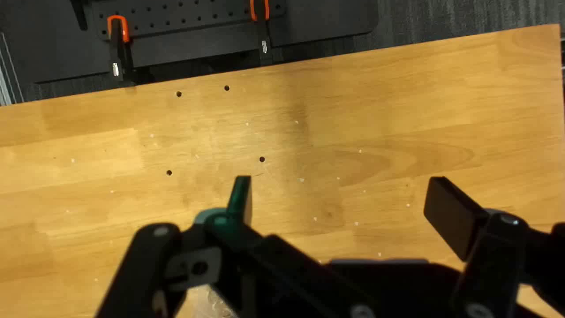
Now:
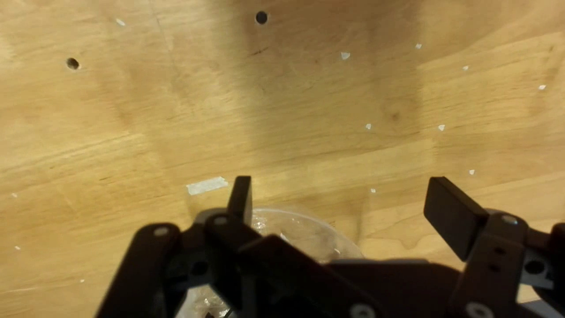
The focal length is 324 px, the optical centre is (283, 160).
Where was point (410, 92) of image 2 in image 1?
[336, 201]
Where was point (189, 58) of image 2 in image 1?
[224, 174]
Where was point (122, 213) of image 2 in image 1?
hidden
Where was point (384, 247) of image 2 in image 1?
hidden
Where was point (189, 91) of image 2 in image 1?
[221, 190]
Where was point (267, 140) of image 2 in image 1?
[258, 221]
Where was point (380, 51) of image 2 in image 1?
[319, 179]
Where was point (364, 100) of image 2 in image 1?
[312, 204]
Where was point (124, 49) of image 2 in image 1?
[195, 168]
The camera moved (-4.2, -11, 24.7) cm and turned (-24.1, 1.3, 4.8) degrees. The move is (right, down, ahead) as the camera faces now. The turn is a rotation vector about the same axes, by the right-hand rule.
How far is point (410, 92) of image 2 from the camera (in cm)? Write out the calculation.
Match in image 1: (336, 201)
Lens distortion: small
Without the rotation = (336, 201) rotated by (24.1, -1.3, -4.8) degrees = (328, 57)
Disparity in x = 328 - 410 = -82 px
Pixels from centre = 328 - 283 = 45 px
Depth = (focal length * move right - pixels from centre * move ahead) / disparity = (324 * (-4.2) - 45 * 24.7) / (-82) = (-1360.8 - 1111.5) / (-82) = -2472.3 / (-82) = 30.2 cm
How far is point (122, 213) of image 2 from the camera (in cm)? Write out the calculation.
Match in image 1: hidden, so can't triangulate
Depth by eye: about 34.6 cm
